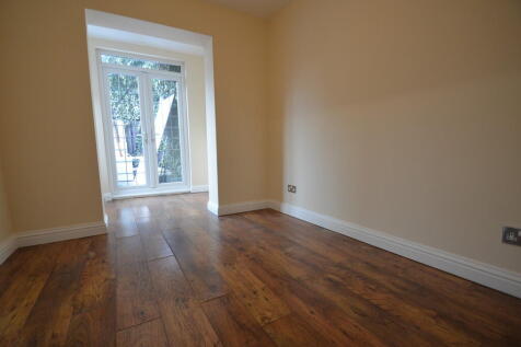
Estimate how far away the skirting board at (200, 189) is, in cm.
425.8
